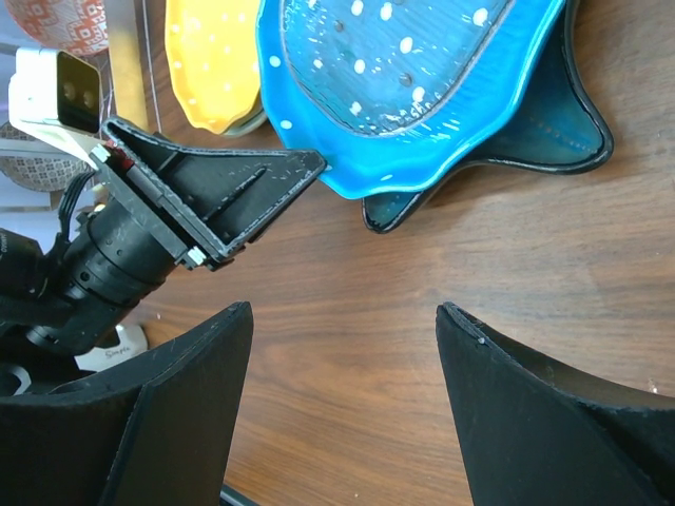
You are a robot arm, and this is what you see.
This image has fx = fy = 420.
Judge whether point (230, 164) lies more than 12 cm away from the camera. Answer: Yep.
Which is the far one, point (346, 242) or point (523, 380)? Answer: Point (346, 242).
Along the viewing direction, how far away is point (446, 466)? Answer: About 29.6 cm.
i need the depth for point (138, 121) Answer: About 43.6 cm.
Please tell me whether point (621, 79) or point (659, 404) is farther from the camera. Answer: Point (621, 79).
